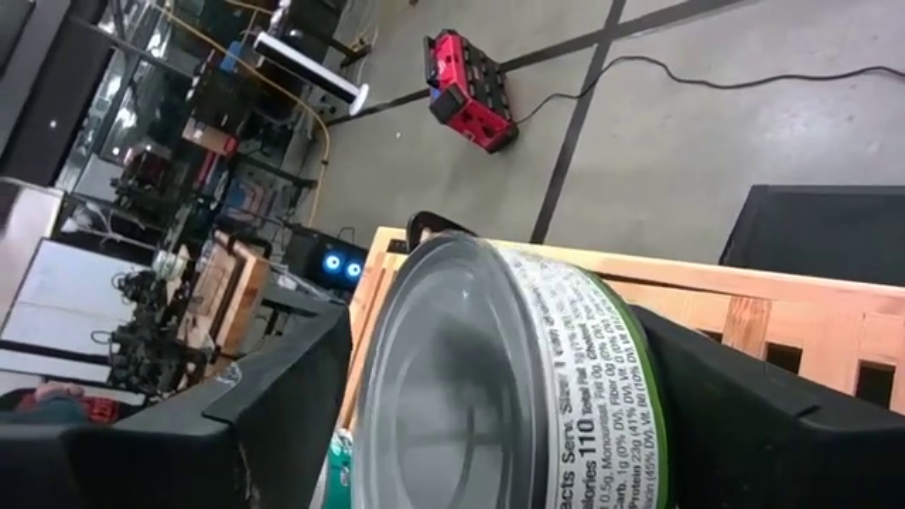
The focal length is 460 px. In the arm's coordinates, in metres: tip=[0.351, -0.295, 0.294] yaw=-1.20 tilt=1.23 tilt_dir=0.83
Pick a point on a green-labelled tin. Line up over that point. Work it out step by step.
Green-labelled tin: pixel (481, 382)
Going straight down, the gripper lands at: (495, 332)
Gap right in the image ≈ 0.006 m (as if seen from straight overhead; perspective puts the point's pixel left of the landing spot)
Gap up in the image ≈ -0.016 m
Image right, in the arm's axes = (cos(yaw), sin(yaw)) = (cos(-1.20), sin(-1.20)) = (0.362, -0.932)
Image up, in the arm's axes = (-sin(yaw), cos(yaw)) = (0.932, 0.362)
Move = gap right × image right + gap up × image up = 0.006 × (0.362, -0.932) + (-0.016) × (0.932, 0.362) = (-0.013, -0.011) m
New position = tip + move = (0.351, -0.295) + (-0.013, -0.011) = (0.338, -0.306) m
Length of the move = √((-0.013)² + (-0.011)²) = 0.017 m
Lined up to begin with (within 0.02 m)? 0.017 < 0.02, so yes
